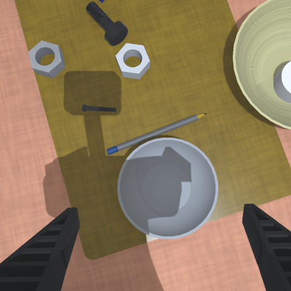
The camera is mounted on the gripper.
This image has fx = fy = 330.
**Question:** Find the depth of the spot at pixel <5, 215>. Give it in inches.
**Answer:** Estimated at 16.2 inches.

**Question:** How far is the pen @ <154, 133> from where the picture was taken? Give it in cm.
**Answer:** I'd say 41.6 centimeters.

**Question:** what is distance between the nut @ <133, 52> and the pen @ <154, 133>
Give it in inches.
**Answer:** That's roughly 4.4 inches.

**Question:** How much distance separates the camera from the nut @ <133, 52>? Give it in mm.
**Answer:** The camera is 430 millimeters from the nut @ <133, 52>.

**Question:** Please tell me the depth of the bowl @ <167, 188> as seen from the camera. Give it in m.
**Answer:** It's 0.409 meters away.

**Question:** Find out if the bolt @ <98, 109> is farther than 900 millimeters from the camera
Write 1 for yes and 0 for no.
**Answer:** 0

